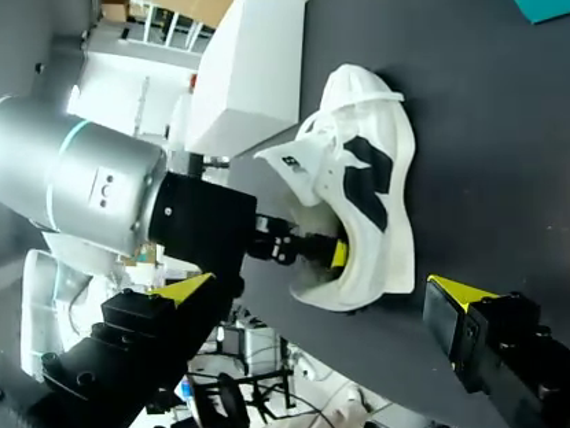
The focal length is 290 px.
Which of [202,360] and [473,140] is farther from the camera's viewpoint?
[202,360]

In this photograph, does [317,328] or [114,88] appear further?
[114,88]

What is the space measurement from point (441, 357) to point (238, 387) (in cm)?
219.3

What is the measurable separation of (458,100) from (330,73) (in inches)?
9.78

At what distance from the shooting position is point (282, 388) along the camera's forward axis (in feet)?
6.486

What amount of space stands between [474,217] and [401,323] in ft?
0.476

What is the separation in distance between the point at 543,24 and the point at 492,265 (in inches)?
9.13

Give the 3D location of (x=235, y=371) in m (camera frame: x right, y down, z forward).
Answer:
(-0.456, 1.350, 2.214)

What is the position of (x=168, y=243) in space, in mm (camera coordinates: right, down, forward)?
(-88, 24, 207)

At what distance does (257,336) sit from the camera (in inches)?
72.96

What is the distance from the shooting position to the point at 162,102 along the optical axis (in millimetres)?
4221

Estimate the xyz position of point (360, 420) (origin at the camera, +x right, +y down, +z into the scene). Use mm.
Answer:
(333, 1072, 1174)

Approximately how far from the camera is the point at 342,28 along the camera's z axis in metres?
0.401

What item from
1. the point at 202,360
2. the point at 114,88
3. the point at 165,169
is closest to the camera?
the point at 165,169

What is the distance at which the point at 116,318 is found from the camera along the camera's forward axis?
2.89 inches

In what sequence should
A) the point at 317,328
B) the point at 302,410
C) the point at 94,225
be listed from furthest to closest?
the point at 302,410 > the point at 317,328 > the point at 94,225

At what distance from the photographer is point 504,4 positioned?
0.167 m

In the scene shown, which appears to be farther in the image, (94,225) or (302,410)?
(302,410)

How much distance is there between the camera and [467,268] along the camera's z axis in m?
0.228

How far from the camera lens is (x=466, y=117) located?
22.8 centimetres

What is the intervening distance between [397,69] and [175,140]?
165.4 cm

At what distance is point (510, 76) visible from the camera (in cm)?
18.1

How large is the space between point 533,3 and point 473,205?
197 millimetres
